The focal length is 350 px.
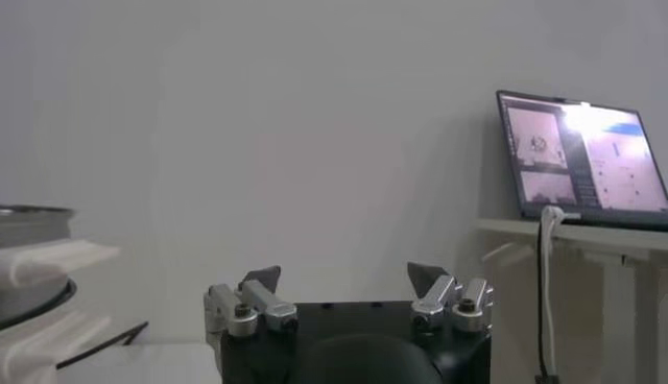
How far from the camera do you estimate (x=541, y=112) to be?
703 mm

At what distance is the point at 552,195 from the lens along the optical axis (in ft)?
2.06

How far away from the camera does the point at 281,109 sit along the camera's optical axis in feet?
2.04

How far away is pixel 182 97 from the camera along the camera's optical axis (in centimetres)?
58.0

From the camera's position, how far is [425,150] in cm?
68.9

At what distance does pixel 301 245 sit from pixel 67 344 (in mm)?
401

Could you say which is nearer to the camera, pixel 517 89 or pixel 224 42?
pixel 224 42

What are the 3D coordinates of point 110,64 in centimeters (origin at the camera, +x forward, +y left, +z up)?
(55.4, 36.9, 21.8)

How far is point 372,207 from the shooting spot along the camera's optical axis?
2.152ft

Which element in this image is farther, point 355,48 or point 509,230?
point 355,48

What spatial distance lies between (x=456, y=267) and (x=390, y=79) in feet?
1.30

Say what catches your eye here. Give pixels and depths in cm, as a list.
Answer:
- laptop (579,157): 68.2 cm

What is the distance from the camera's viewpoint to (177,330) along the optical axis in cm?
56.4

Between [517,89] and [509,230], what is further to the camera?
[517,89]

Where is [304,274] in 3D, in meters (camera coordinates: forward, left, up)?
(0.618, 0.058, -0.137)

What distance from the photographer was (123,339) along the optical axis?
0.53 m

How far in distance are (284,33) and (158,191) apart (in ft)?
1.17

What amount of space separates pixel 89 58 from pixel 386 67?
0.51 m
